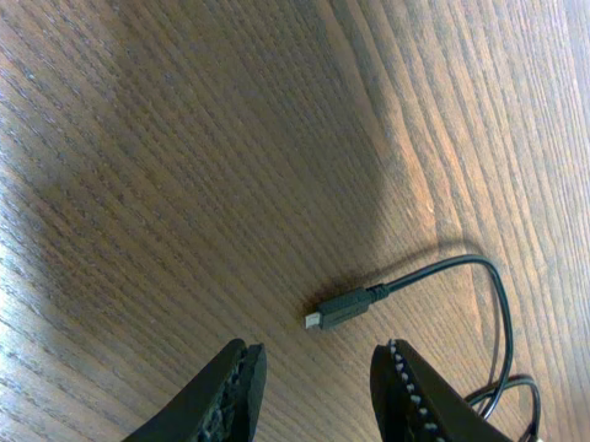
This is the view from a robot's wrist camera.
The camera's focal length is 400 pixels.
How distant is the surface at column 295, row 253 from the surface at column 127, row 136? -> 68 millimeters.
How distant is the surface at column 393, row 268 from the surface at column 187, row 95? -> 111 millimeters.
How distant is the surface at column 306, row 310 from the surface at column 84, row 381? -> 76 millimeters.
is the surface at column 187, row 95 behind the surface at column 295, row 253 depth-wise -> No.
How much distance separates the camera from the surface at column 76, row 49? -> 101 millimeters.
